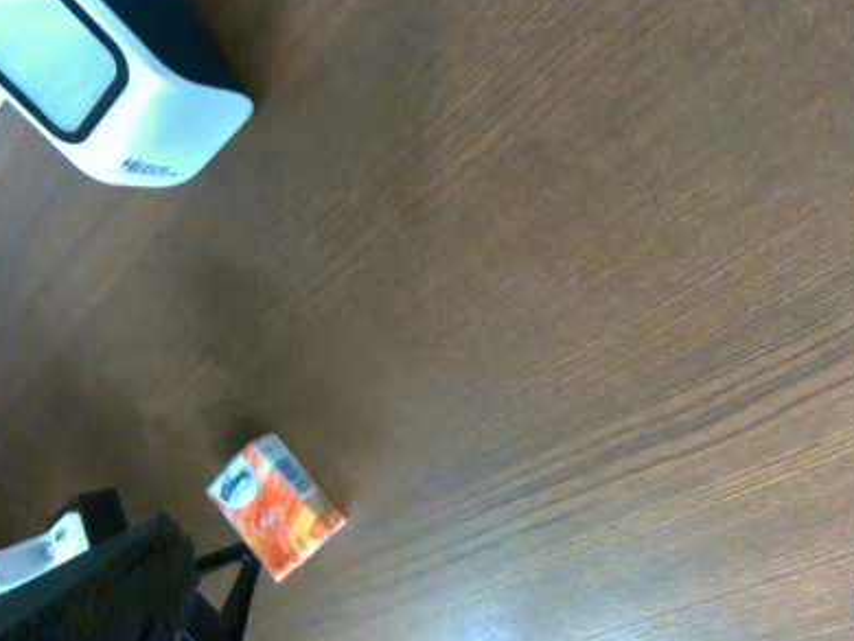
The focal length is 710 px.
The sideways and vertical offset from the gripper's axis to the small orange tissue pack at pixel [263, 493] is 17 cm left and 22 cm down.
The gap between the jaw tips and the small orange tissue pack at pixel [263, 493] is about 39 cm.
